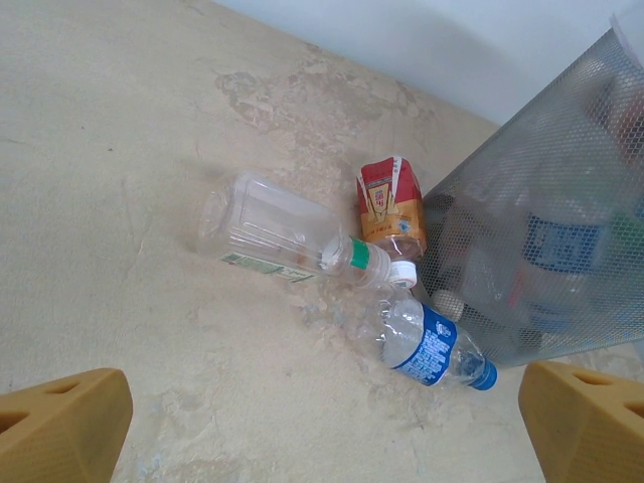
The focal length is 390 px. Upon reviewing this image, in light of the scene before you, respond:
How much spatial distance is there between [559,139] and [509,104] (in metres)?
0.535

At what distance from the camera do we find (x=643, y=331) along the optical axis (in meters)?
0.300

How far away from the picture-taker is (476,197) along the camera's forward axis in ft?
1.178

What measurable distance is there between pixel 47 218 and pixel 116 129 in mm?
97

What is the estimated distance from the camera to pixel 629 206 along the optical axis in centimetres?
24.8

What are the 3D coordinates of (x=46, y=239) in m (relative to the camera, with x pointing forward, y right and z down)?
(0.244, -0.171, 0.001)

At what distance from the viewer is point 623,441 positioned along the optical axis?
0.061 m

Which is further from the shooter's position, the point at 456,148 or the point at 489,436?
the point at 456,148

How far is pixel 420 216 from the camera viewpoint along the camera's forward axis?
37.3 centimetres

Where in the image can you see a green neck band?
(359, 255)

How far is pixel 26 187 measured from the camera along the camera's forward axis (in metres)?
0.253

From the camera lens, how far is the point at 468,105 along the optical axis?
737 millimetres

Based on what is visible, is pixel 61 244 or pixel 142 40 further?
pixel 142 40

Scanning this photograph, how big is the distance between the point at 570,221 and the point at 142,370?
0.305 metres

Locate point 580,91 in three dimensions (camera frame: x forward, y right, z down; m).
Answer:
(0.291, 0.197, -0.111)

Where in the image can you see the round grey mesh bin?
(564,201)

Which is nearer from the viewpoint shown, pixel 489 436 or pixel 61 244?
pixel 61 244

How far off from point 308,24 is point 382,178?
298 mm

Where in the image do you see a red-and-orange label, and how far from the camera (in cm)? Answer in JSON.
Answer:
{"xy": [390, 206], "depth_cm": 36.8}

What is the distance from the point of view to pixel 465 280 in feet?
1.161
